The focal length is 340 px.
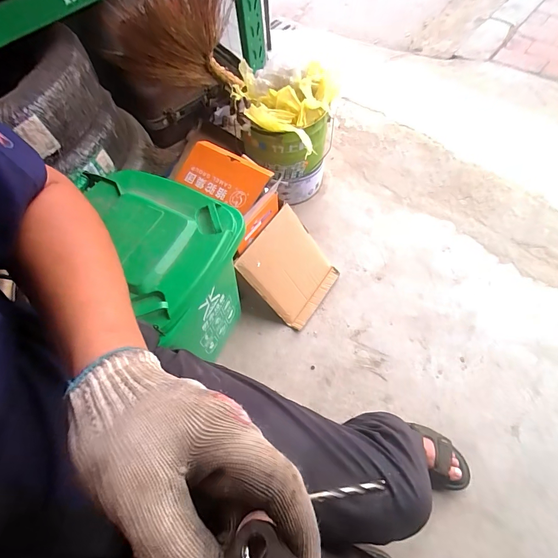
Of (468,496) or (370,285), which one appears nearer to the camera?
(468,496)

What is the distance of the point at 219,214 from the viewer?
2.225ft

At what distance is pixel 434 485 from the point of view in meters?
0.783

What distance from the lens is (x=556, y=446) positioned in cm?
87.3

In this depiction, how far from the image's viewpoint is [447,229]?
116.9 cm

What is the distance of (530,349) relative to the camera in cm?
95.5

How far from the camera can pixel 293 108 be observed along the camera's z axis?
1021mm

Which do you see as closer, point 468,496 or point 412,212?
point 468,496

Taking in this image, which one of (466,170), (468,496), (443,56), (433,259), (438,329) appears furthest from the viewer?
(443,56)

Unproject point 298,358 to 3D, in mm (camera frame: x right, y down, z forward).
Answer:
(57, 230, 982)

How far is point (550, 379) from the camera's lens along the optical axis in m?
0.923

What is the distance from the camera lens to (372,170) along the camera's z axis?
1310 mm

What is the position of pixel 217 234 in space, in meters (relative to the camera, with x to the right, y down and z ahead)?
(-0.116, -0.084, 0.645)

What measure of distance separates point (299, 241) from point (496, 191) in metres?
0.759

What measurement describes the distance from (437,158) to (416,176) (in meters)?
0.129

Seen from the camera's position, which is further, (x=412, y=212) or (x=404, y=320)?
(x=412, y=212)

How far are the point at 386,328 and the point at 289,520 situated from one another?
917mm

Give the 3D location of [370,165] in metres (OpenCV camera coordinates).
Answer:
(0.344, -0.428, 1.314)

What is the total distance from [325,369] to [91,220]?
2.547 ft

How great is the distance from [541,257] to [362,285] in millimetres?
586

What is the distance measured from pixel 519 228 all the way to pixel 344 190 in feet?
2.001

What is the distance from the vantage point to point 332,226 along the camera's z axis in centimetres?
120.1

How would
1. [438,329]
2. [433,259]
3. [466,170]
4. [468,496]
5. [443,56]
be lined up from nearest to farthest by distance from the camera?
1. [468,496]
2. [438,329]
3. [433,259]
4. [466,170]
5. [443,56]
